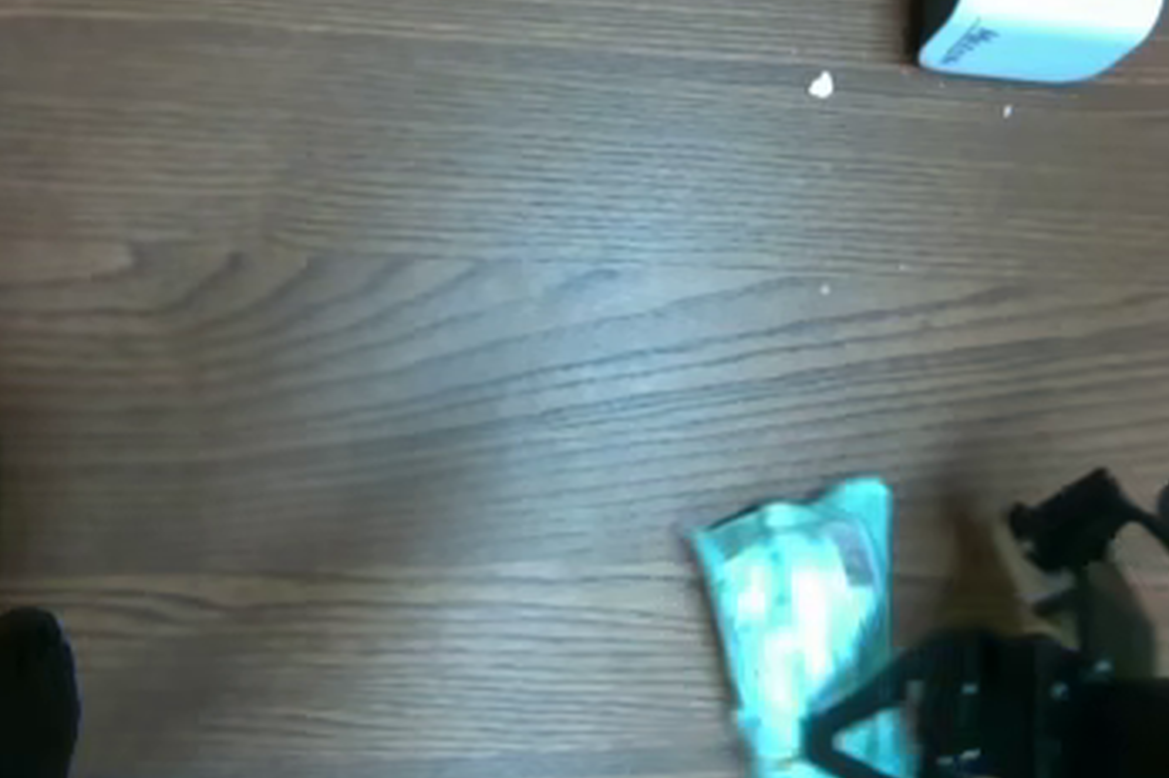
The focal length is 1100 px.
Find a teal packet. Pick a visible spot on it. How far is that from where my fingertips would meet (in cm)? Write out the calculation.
Where the fingertips would meet: pixel (625, 674), depth ≈ 9.5 cm
Teal packet: pixel (790, 557), depth ≈ 43.0 cm
Forward = object depth - fingertip depth = 43.0 - 9.5 = 33.5 cm
Right of the fingertips ≈ 6.1 cm
Down from the fingertips ≈ 7.2 cm
Straight-line distance = √(forward² + right² + down²) = √(33.5² + 6.1² + 7.2²) = 34.8 cm
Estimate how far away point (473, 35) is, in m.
0.453
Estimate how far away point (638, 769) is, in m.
0.436
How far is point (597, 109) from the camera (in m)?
0.461
